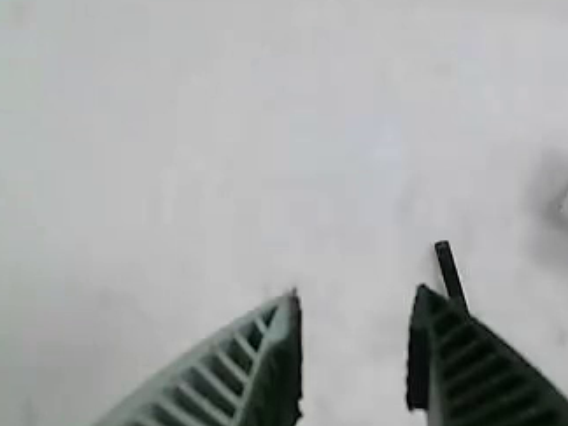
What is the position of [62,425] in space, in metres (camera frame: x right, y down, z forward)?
(-0.067, 0.064, 0.253)

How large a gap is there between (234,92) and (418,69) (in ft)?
0.223

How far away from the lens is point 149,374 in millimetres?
254

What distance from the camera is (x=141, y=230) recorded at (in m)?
0.275

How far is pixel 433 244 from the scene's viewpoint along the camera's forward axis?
258 mm

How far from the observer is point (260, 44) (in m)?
0.298

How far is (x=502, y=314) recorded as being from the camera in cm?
24.5

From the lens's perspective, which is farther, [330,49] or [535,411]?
[330,49]

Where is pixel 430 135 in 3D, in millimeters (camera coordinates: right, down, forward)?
(51, -27, 273)

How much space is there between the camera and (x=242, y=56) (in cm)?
29.7

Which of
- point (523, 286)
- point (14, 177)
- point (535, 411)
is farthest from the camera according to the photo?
point (14, 177)

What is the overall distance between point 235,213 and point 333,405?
72mm

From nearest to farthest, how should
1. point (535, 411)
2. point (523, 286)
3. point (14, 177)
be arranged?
point (535, 411)
point (523, 286)
point (14, 177)

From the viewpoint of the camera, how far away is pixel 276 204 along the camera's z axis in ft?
0.890

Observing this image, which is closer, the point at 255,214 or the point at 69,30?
the point at 255,214

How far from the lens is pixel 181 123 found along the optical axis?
0.289m

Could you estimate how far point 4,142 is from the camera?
298 millimetres

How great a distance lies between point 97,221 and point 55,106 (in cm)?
5.3

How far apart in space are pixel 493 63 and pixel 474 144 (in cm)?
3.3

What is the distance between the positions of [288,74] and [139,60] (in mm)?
59

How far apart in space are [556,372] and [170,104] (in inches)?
6.34

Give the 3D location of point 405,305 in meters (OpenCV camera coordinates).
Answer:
(0.038, 0.029, 0.252)

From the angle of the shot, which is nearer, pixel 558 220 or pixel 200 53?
pixel 558 220
